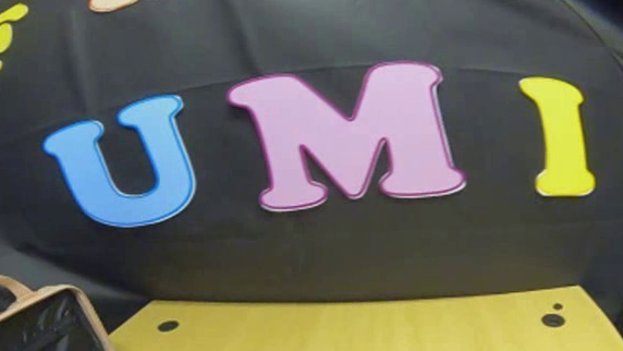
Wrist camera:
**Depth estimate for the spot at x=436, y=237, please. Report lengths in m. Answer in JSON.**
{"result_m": 0.614}

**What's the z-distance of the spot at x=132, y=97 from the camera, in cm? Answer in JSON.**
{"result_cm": 56.4}

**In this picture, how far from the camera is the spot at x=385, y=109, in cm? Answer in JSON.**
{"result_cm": 55.4}

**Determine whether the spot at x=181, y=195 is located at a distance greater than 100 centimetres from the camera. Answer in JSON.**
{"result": false}

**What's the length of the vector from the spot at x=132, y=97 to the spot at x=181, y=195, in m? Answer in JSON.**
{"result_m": 0.254}

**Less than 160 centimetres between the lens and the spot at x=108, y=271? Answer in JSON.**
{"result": true}

